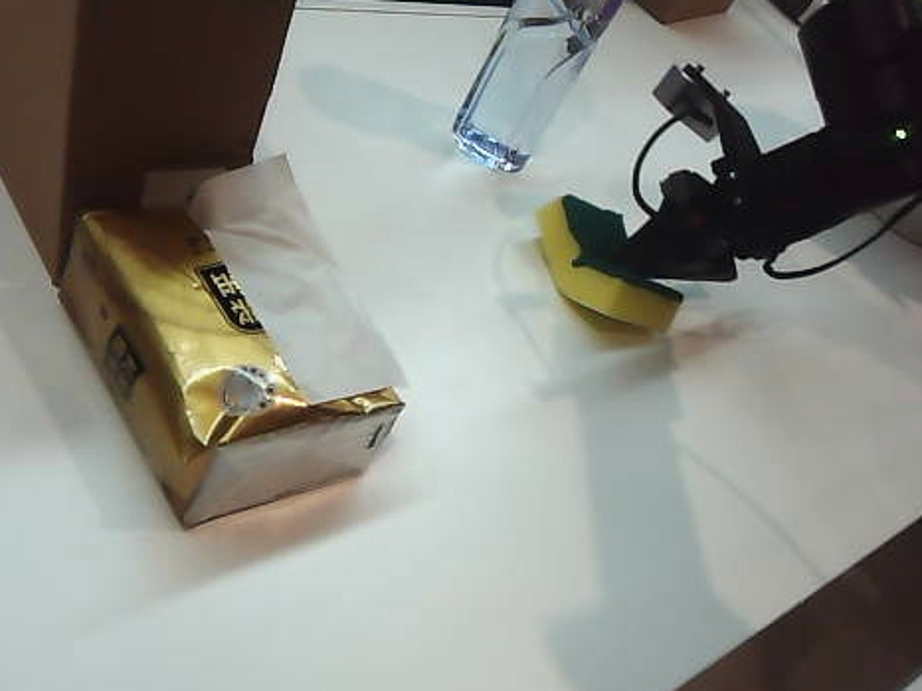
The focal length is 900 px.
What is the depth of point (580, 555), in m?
0.466
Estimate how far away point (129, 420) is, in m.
0.393
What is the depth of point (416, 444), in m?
0.466
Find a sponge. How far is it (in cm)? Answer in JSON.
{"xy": [580, 236], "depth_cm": 58.1}
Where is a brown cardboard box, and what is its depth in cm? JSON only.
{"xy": [97, 82], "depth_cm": 35.4}
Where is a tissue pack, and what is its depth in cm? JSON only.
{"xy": [234, 438], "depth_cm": 35.2}
